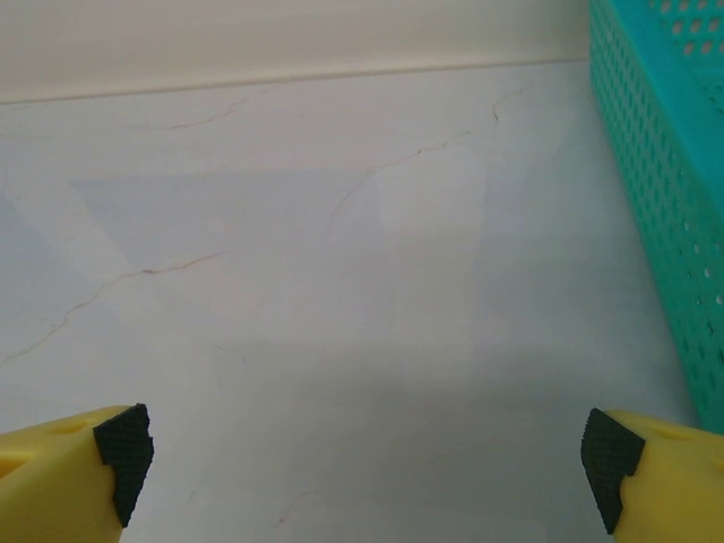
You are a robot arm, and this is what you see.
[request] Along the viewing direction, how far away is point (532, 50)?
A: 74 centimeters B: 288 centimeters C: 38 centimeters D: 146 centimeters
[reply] C
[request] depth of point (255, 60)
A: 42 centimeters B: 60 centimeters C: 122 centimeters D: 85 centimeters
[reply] A
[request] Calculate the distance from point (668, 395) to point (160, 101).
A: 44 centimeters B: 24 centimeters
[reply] A
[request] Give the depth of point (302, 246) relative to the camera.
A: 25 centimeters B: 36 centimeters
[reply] A
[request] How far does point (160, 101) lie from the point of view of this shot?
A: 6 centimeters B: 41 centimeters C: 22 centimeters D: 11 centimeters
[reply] B
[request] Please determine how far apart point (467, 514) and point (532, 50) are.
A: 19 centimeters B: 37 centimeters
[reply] B
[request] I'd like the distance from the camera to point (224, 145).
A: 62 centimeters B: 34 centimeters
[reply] B
